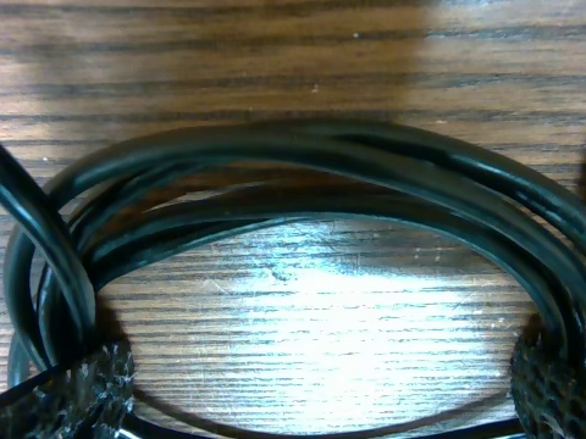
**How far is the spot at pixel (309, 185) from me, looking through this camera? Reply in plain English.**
The spot at pixel (309, 185) appears at a camera distance of 7.1 centimetres.

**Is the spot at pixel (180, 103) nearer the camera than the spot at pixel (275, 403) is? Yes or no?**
yes

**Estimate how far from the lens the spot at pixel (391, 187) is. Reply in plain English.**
The spot at pixel (391, 187) is at a depth of 6.4 centimetres.

